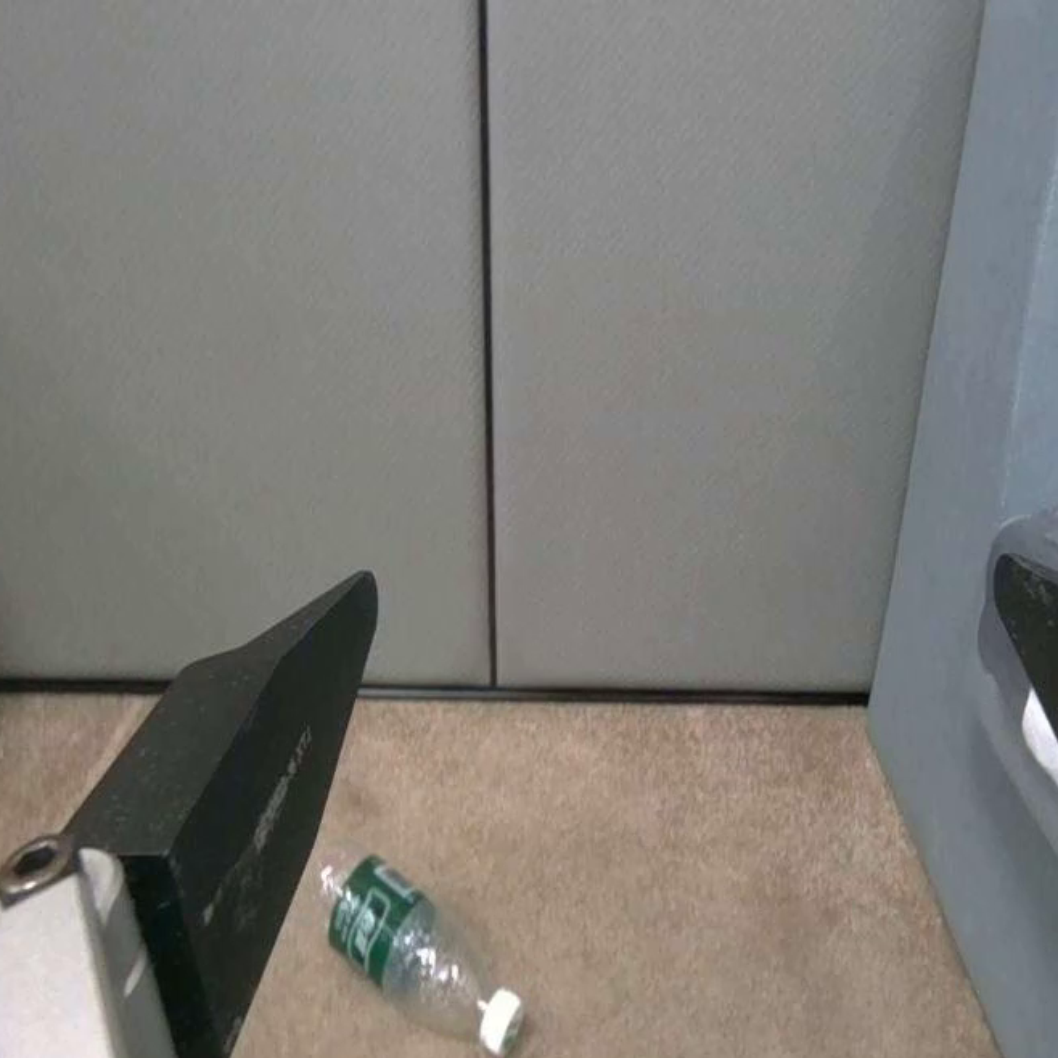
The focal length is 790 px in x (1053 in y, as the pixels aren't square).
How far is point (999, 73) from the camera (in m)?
0.594
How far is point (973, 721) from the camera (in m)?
0.617
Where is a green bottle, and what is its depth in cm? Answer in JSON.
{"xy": [415, 954], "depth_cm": 55.4}
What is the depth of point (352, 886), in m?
0.567
